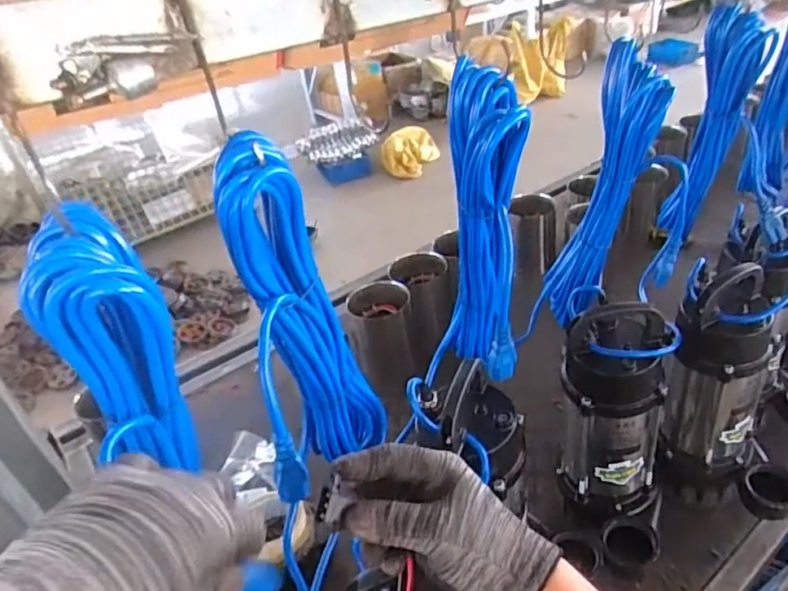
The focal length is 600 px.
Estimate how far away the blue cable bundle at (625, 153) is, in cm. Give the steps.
Edge pixels: (640, 46), (561, 326)
Actual size ≈ 36.7 cm
Size in the image = sqrt((640 - 561)^2 + (326 - 46)^2) = 291 px
Distance from the camera = focal length * actual size / size in the image = 600 * 36.7 / 291 = 75.7 cm
